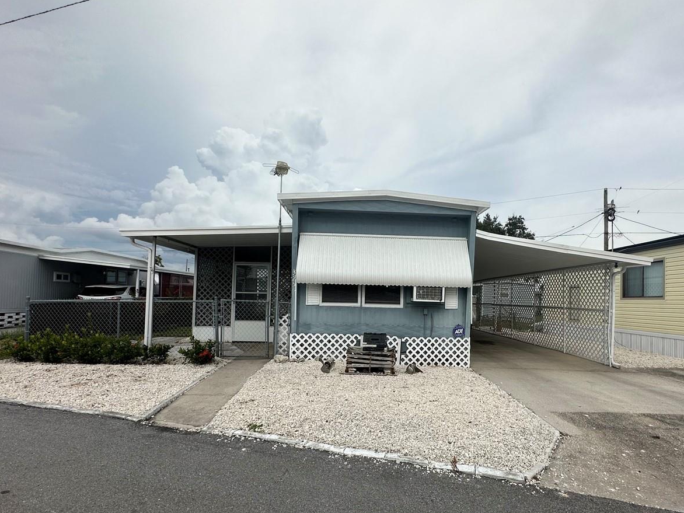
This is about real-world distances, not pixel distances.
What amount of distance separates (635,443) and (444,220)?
5644 millimetres

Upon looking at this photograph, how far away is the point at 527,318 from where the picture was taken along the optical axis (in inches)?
565

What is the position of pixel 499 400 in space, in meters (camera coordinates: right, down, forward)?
(2.52, 2.30, 5.53)

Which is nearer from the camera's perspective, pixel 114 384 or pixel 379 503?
pixel 379 503

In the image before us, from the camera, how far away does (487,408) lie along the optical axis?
507 centimetres

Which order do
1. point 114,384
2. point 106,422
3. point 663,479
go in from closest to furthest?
point 663,479, point 106,422, point 114,384

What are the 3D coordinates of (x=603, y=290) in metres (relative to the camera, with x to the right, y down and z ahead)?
(7.19, 0.96, 9.61)

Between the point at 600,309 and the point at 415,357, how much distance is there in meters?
5.64

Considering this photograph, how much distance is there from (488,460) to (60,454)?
4322 mm

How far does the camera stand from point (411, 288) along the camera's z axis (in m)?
8.37

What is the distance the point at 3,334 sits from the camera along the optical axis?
37.7ft

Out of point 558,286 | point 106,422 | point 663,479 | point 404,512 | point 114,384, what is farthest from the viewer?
point 558,286

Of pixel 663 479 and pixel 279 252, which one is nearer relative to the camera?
pixel 663 479

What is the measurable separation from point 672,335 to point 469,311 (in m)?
7.36

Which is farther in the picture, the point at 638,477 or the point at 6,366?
the point at 6,366

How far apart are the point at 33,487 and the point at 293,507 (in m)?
2.24

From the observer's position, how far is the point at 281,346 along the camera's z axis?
8832mm

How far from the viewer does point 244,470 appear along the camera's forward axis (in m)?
3.41

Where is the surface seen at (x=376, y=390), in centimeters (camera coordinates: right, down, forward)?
(60, 225, 599)

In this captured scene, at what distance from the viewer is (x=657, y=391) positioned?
6230 millimetres

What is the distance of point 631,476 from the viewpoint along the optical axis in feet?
10.4

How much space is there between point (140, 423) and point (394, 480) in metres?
3.41

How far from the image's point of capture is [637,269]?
12.0 meters
